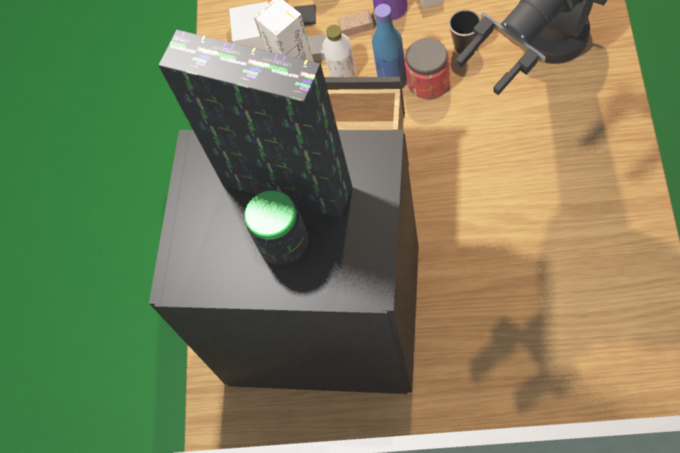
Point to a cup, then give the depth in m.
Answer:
(462, 28), 1.881 m

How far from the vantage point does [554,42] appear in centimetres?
183.1

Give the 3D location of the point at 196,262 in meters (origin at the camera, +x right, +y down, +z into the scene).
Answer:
(-0.204, 0.052, 1.283)

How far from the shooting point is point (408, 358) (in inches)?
58.87

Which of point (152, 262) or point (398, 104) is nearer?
point (398, 104)

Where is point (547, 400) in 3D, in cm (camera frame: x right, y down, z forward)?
(36.0, 30.2, 156.6)

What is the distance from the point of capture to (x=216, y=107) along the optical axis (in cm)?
110.1

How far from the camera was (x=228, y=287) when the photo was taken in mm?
1261

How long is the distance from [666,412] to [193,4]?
6.389 ft

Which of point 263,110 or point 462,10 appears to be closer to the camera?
point 263,110

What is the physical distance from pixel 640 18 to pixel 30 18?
1.894 metres

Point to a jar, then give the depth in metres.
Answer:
(427, 68), 1.771 metres

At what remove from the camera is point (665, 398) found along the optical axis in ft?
5.056

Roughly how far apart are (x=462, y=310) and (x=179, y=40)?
0.811m

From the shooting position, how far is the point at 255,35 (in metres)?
1.917

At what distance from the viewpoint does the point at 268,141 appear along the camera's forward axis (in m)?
1.134

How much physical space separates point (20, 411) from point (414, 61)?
1387mm

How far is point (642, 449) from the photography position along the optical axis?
4.296 feet

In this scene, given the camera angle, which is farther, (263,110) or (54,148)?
(54,148)
